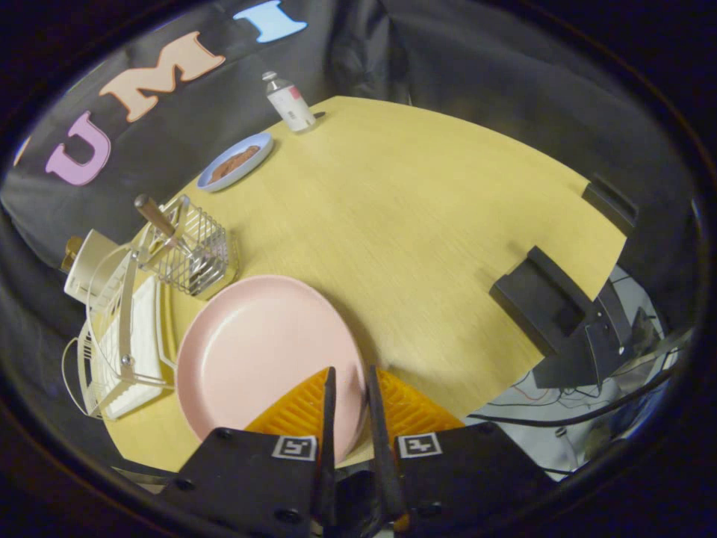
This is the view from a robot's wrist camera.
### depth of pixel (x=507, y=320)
17.5 cm.

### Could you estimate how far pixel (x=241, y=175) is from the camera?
42.5 cm.

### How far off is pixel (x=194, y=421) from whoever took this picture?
15.4 cm.

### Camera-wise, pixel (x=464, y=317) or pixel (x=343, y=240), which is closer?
Pixel (x=464, y=317).

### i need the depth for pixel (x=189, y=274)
26.3 cm.

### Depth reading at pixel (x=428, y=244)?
23.7 cm.

